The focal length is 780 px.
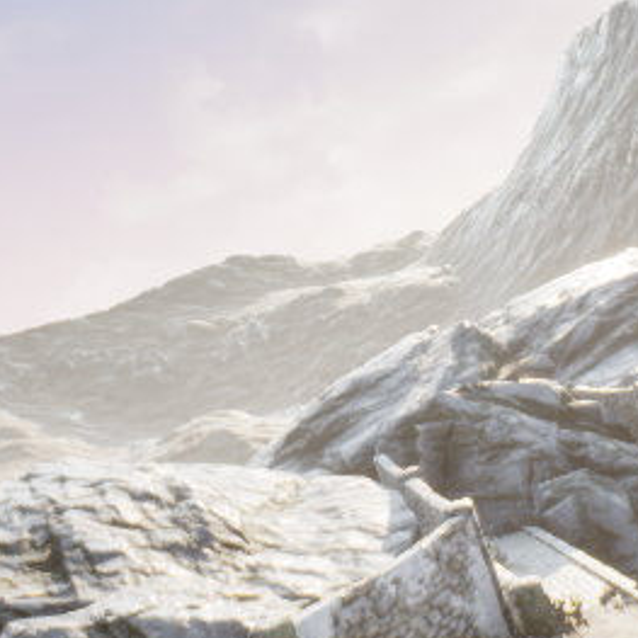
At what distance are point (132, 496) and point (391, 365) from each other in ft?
54.8

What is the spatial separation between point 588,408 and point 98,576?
58.8 feet

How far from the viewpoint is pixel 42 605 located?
64.5ft

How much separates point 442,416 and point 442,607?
1240 cm

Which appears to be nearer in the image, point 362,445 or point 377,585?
point 377,585

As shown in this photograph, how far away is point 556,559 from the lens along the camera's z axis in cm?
2375

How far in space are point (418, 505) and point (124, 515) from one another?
8805 mm

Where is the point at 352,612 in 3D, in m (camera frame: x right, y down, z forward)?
(0.62, 5.78, 16.74)

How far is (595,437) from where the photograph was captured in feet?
94.1

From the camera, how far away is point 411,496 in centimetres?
2467

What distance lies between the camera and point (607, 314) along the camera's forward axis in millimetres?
37513

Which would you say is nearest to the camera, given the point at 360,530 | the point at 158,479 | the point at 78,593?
the point at 78,593

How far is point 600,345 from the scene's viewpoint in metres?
36.4

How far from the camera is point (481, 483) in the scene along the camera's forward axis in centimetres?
2863

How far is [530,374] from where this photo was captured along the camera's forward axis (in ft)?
118

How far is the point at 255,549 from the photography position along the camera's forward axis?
77.9 feet

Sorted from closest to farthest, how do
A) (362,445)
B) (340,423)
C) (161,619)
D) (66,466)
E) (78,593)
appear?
(161,619), (78,593), (66,466), (362,445), (340,423)

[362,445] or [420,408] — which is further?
[362,445]

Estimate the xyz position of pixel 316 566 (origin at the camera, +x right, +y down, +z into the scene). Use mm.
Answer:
(-145, 6581, 22418)

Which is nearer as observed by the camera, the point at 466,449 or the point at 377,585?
the point at 377,585

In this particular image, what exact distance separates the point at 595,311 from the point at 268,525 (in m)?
20.5

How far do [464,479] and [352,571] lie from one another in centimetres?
829

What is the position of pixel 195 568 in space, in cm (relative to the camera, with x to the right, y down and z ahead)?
(-343, 662, 2214)
